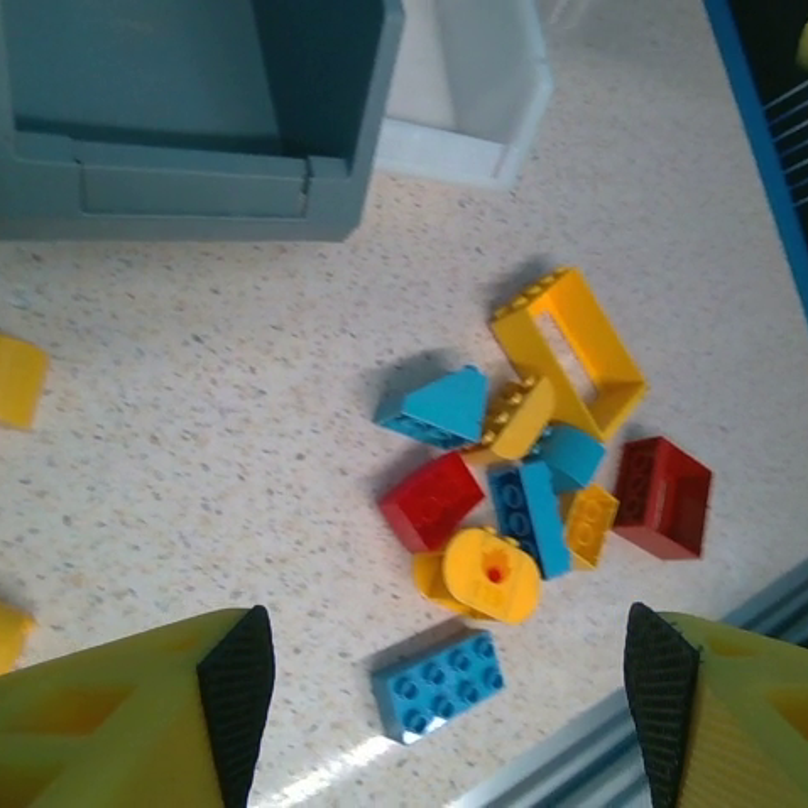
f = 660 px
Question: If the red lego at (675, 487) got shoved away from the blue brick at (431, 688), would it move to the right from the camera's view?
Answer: yes

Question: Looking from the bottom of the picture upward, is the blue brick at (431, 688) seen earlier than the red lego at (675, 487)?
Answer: yes

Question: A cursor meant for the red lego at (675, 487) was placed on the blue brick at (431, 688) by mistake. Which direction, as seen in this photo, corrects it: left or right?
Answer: right

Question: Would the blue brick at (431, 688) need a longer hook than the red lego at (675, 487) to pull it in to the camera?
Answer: no

